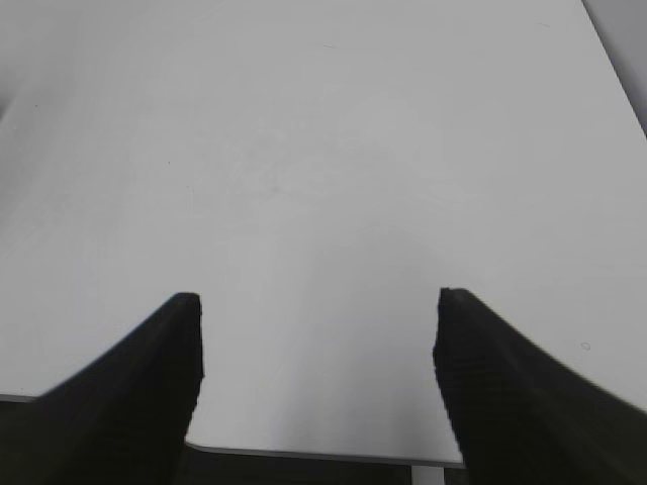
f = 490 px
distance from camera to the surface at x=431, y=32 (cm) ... 60
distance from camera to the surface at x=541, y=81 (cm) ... 55
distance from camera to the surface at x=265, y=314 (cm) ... 38
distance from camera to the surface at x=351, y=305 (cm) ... 38
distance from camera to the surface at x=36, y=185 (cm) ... 45
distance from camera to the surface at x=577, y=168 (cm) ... 47
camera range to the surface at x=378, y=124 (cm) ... 50
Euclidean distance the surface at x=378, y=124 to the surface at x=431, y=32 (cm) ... 18
